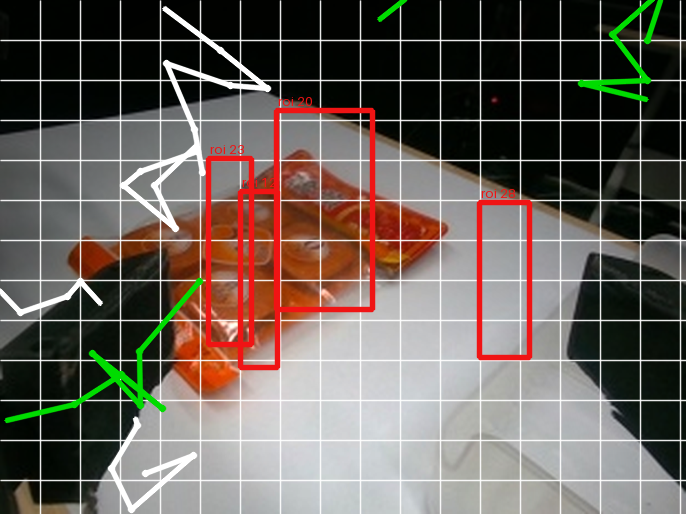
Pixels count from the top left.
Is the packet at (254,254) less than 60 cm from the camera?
yes
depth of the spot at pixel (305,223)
40 cm
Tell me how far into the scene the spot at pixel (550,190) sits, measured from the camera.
206 cm
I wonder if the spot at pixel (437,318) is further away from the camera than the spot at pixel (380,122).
no
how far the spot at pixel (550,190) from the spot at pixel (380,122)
86 cm
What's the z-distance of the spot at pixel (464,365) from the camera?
32 cm
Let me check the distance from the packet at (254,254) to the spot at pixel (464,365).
17 cm
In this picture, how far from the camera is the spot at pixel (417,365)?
32 cm
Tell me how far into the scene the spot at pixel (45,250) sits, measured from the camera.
36 cm
